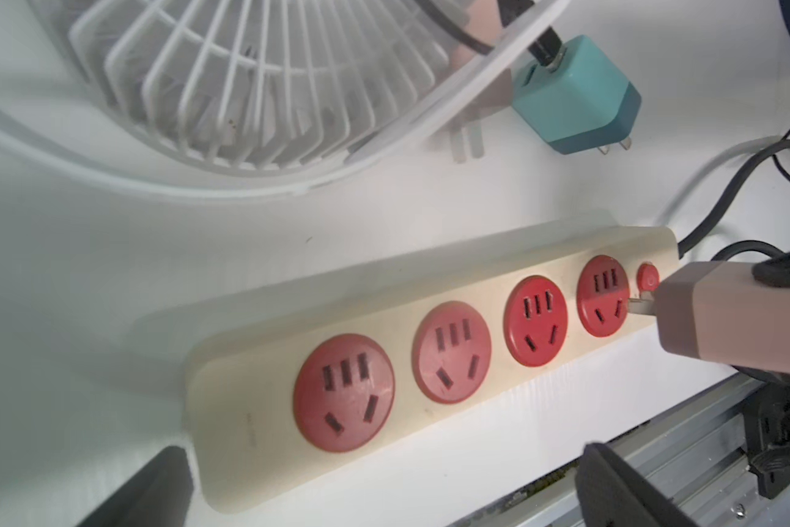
[request] Does the red socket lie left or right of the jaws?
Options: left | right
[reply] right
[request] What's the approach-axis offset to the red socket from the fingertips?
Options: 53 mm | 102 mm
[reply] 102 mm
[request] How much does the wrist need to advance for the fingertips to be even with the cream power strip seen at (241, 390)?
Options: 30 mm | 18 mm
[reply] 30 mm
[request] The pink USB plug adapter — left of the gripper or not?
Options: No | Yes
[reply] No
[request] Would you say the cream power strip is left or right of the gripper?
Options: right | left
[reply] left
[request] Along the gripper's pointing direction, how far is the fingertip plane from the pink USB plug adapter?
Options: 80 mm | 16 mm | 27 mm | 47 mm
[reply] 47 mm
